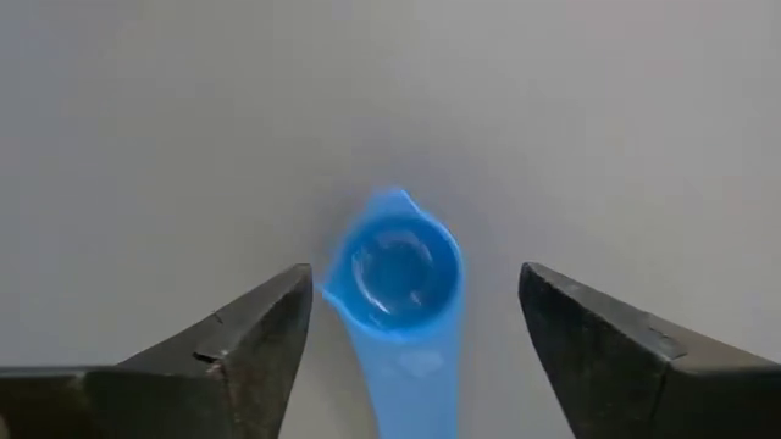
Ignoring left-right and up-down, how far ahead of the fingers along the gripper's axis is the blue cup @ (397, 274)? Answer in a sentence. Moving straight along its axis, the tool tip reaches the level of the blue cup @ (397, 274) after 51 mm.
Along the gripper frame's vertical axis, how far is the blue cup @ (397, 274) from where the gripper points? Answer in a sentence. For the arm to point straight at the blue cup @ (397, 274), its up/down shift in the gripper's frame is 24 mm down.
